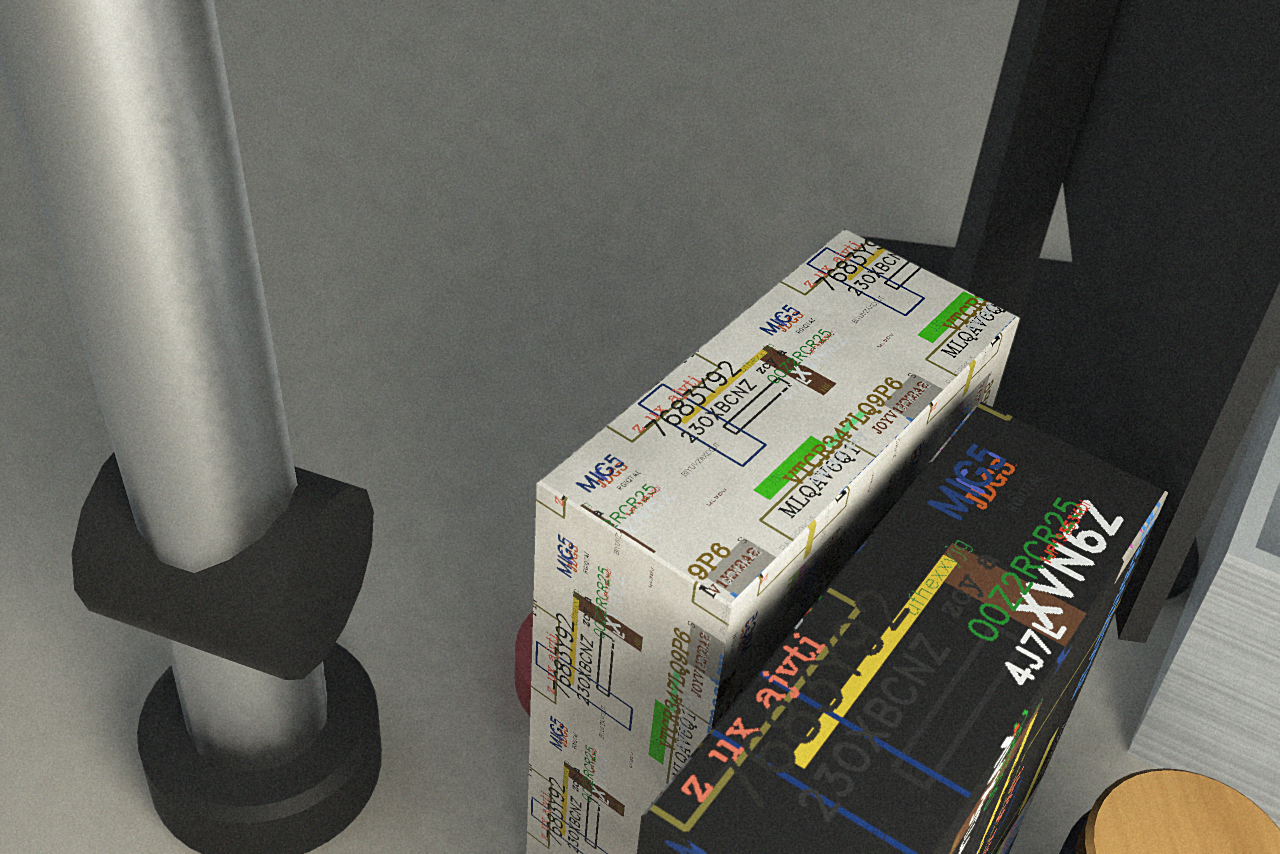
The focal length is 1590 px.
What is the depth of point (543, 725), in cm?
48.4
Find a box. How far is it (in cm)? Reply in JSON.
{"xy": [730, 520], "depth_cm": 40.7}
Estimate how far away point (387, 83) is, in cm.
91.3
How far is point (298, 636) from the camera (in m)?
0.484
